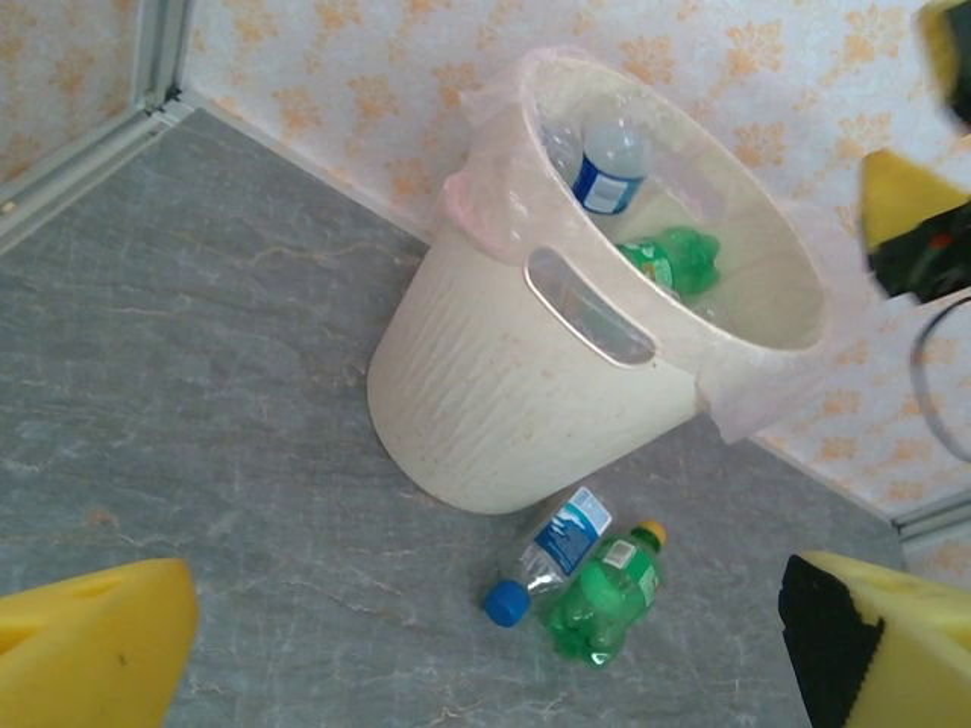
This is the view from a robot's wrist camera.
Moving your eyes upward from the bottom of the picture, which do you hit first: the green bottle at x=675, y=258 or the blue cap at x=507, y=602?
the blue cap

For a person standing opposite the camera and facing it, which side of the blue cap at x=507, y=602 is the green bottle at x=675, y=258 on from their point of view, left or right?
left

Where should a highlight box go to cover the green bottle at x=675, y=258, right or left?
right

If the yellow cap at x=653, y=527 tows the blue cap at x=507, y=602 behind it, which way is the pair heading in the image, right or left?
right

